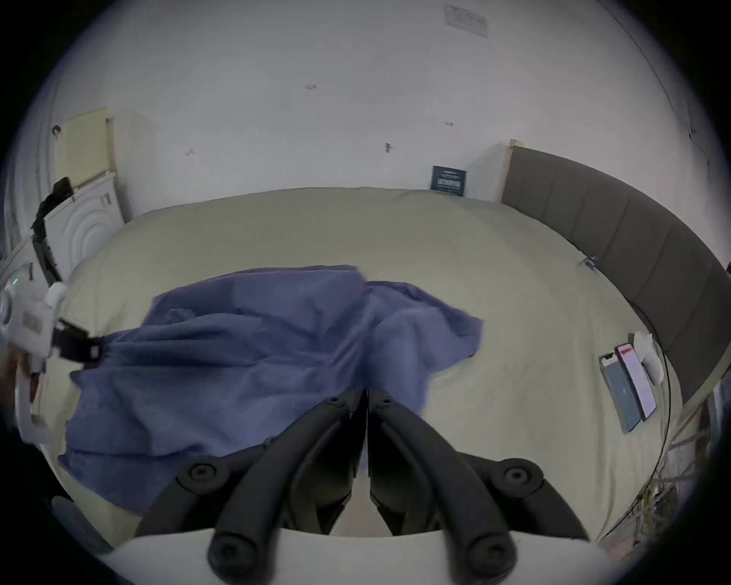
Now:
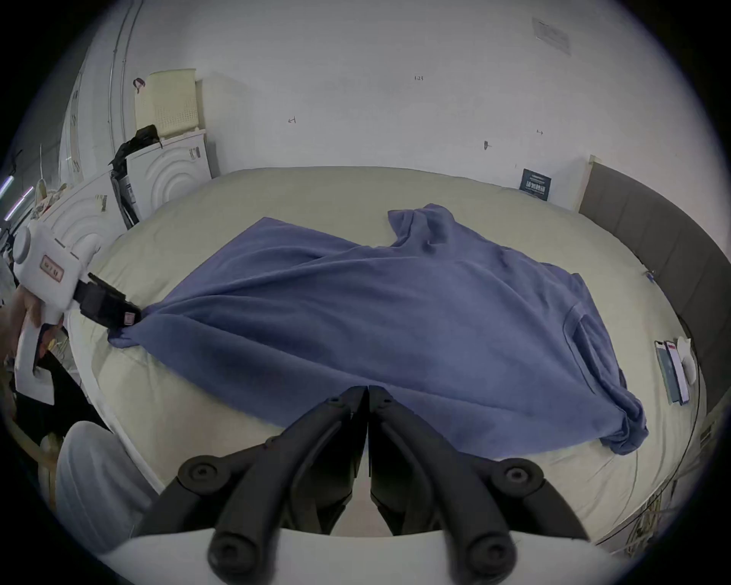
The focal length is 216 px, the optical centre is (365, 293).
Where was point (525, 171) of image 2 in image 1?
[436, 168]
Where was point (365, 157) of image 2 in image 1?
[262, 182]
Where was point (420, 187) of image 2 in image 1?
[298, 214]
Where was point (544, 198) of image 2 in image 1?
[459, 193]
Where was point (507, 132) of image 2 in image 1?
[411, 129]
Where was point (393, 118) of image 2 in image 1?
[286, 135]
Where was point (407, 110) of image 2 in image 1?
[299, 124]
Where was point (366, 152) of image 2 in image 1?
[262, 177]
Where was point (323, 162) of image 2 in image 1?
[223, 193]
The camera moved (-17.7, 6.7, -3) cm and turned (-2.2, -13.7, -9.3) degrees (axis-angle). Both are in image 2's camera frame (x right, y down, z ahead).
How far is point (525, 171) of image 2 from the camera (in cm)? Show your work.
Same point in image 1: (436, 168)
Lens distortion: too large to triangulate
Depth by eye ~ 75.8 cm
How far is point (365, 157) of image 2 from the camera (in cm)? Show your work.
Same point in image 1: (262, 182)
Lens distortion: too large to triangulate
Depth by eye ~ 93.4 cm
